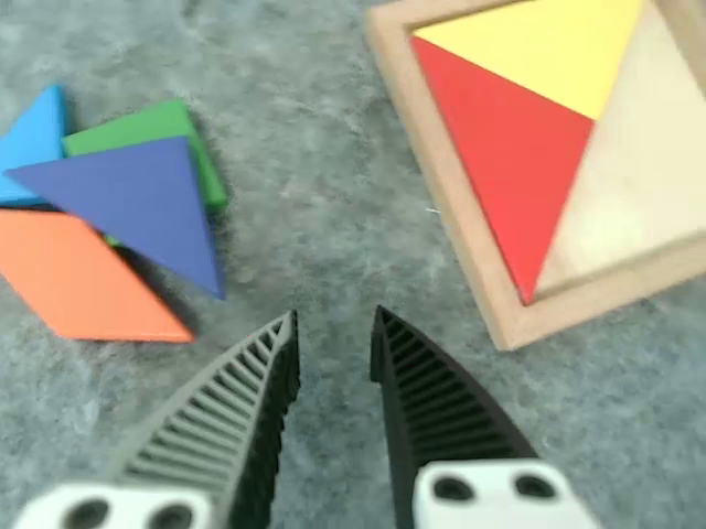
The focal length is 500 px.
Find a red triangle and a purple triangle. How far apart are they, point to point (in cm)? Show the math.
Red triangle: at (521, 142), depth ≈ 15.1 cm
Purple triangle: at (136, 192), depth ≈ 12.9 cm
Difference across the image ≈ 10.8 cm
Depth difference = 15.1 − 12.9 = 2.2 cm
Distance = √(difference across the image² + depth difference²) = √(10.8² + 2.2²) = 11.0 cm
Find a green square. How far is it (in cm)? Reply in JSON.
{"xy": [166, 120], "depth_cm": 14.1}
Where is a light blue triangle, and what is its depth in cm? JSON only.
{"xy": [33, 140], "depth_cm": 13.5}
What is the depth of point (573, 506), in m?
0.071
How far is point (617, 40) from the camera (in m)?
0.165
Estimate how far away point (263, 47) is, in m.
0.155
